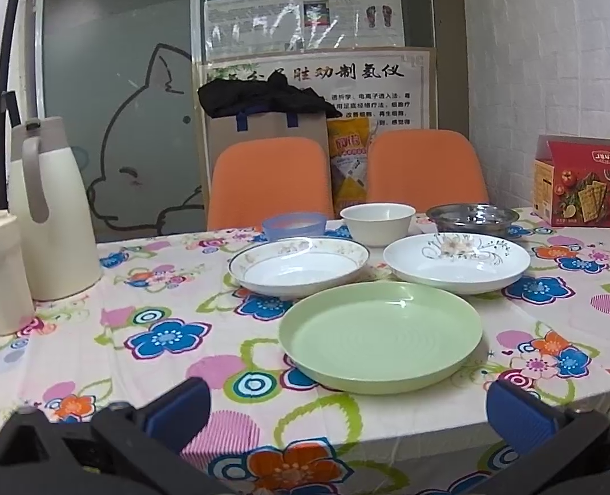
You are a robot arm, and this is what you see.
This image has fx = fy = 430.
When the gold-rimmed plate at (297, 263) and the green plate at (381, 336) are compared by distance to the camera, the closer is the green plate.
Measured from the camera, the closer of the cracker box at (592, 189) and the table at (53, 356) is the table.
By my estimate, the flower-patterned plate at (455, 261) is 0.528 m from the camera.
The photo places the thermos jug at (49, 208) at a depth of 0.505 m.
Checking the white bowl at (379, 222) against the surface at (368, 349), the farther from the camera turns out to be the white bowl at (379, 222).
